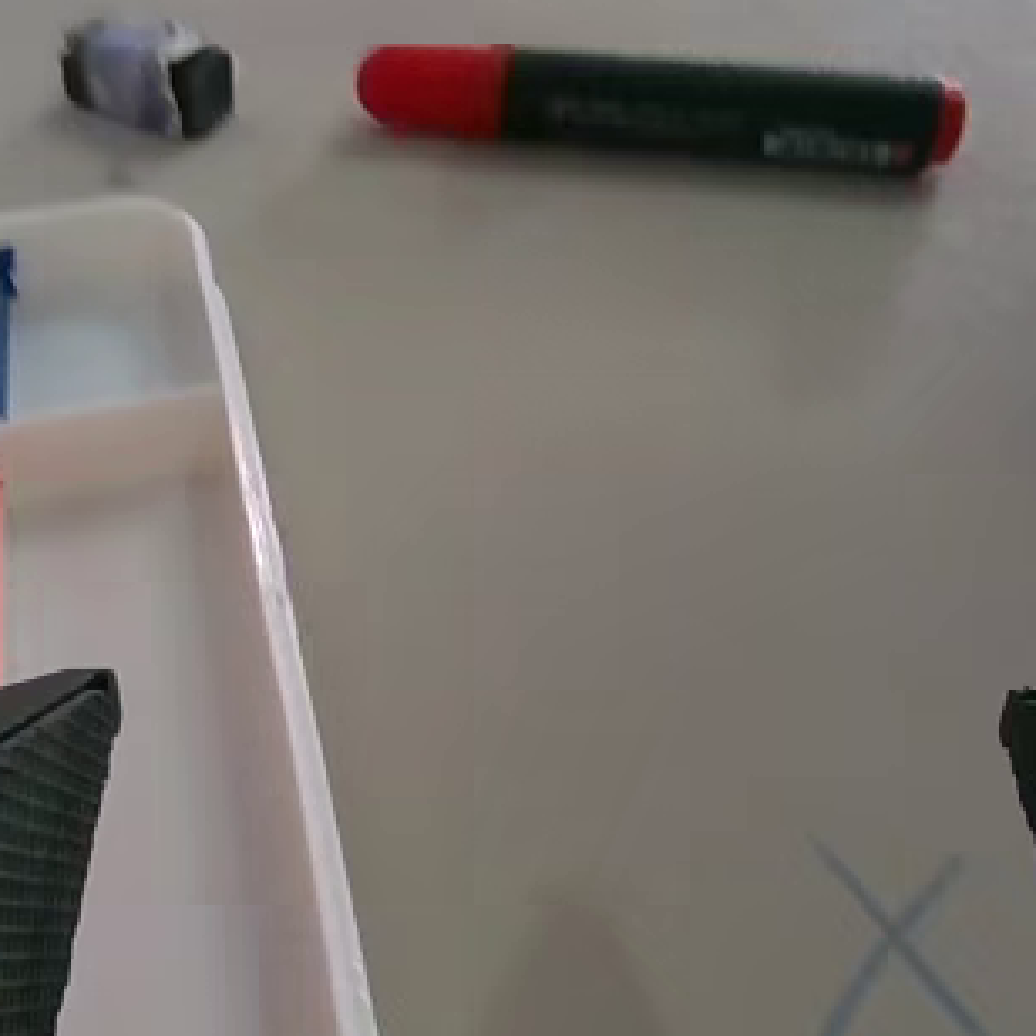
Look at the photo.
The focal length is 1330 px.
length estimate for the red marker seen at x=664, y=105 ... 13 cm.
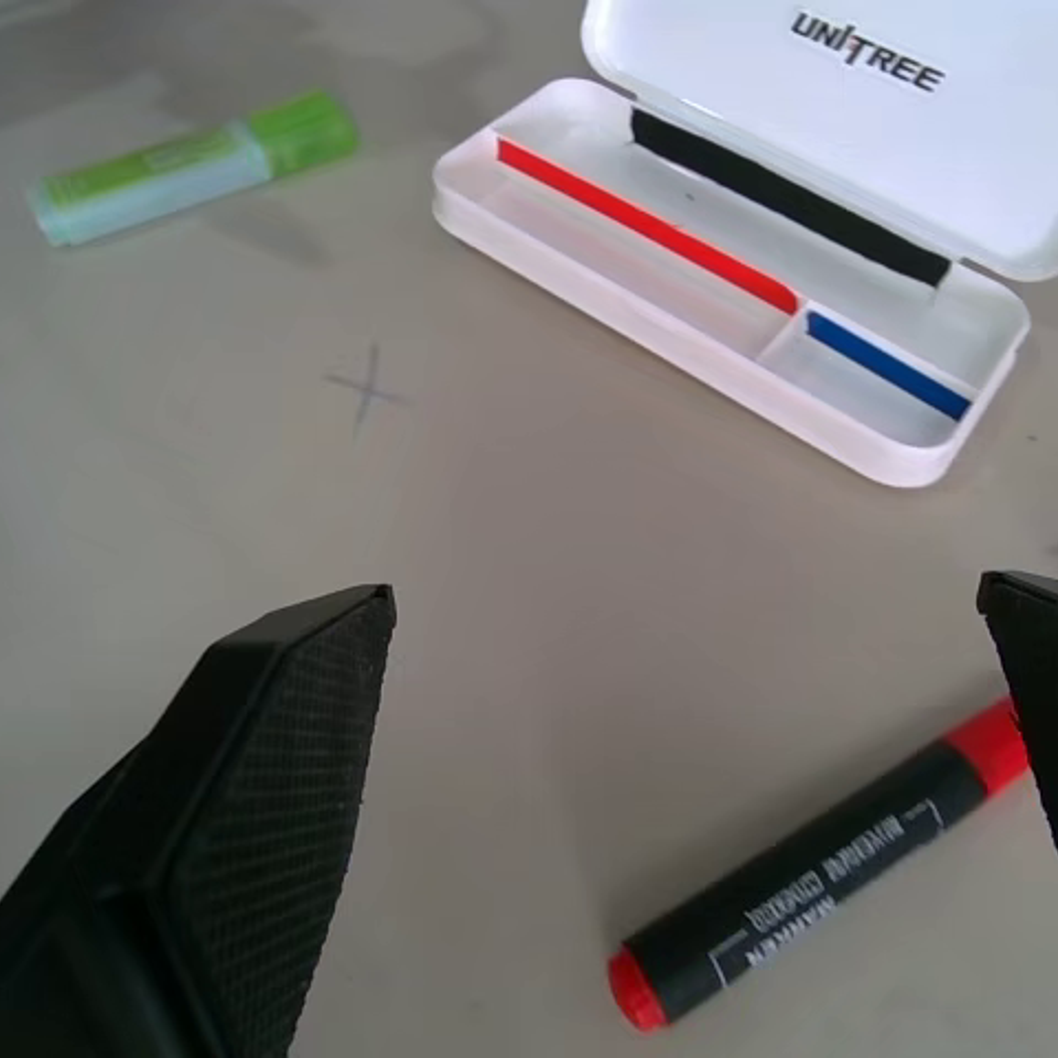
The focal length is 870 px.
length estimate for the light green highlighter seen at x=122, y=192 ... 12 cm.
